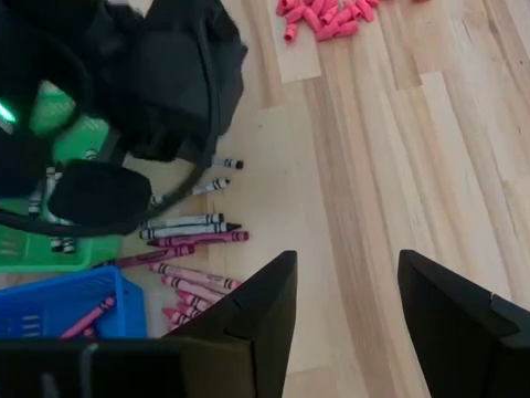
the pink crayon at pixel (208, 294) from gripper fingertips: 23 cm
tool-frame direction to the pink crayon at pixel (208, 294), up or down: down
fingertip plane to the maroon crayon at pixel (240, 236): 19 cm
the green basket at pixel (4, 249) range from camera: 31 cm
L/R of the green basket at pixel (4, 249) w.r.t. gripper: left
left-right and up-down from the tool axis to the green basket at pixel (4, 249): 28 cm left / 9 cm down
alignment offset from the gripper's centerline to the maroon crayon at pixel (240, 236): 8 cm left / 9 cm down
